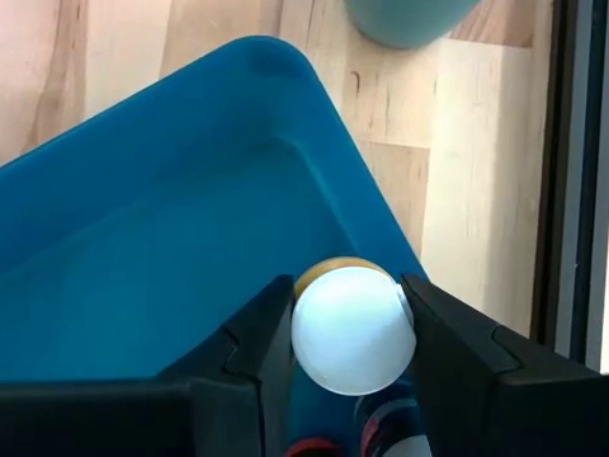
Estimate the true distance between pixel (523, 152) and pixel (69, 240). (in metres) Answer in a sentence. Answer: From pixel (523, 152) to pixel (69, 240) it is 0.22 m.
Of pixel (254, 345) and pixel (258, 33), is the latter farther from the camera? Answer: Yes
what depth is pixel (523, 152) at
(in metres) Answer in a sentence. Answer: Measured from the camera, pixel (523, 152) is 0.19 m away.
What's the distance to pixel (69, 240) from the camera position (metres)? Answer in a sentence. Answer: Measured from the camera, pixel (69, 240) is 0.19 m away.
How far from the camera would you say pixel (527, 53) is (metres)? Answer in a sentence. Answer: Along the camera's viewing axis, pixel (527, 53) is 0.19 m out.
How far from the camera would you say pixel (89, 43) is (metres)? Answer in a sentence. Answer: Measured from the camera, pixel (89, 43) is 0.20 m away.
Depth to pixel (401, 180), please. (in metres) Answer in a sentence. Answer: The scene depth at pixel (401, 180) is 0.19 m.
